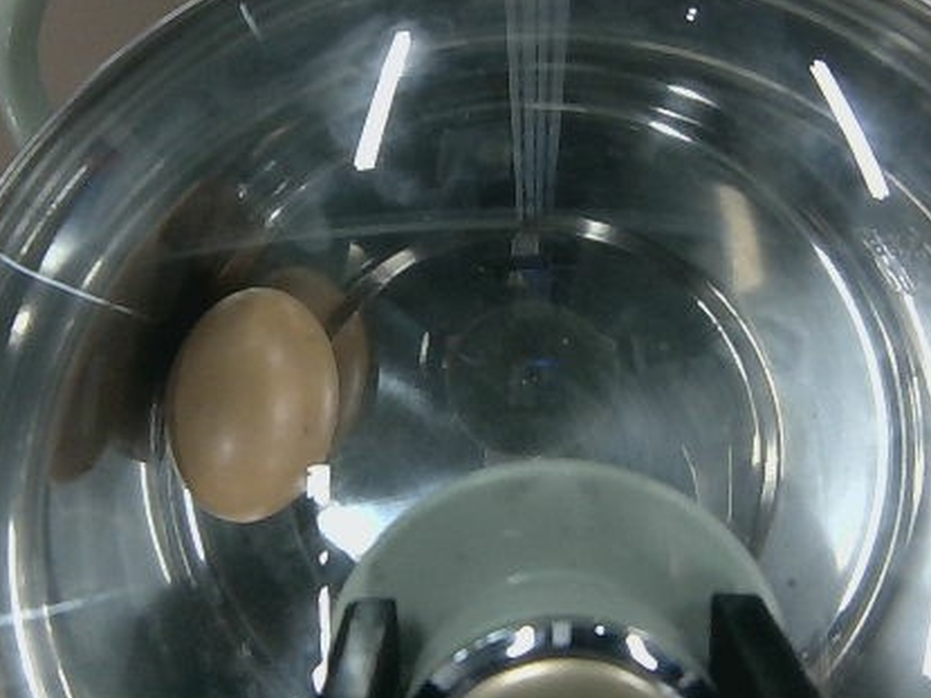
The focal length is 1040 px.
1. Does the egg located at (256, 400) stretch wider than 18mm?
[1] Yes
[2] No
1
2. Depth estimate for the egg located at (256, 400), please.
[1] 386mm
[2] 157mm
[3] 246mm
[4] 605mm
3
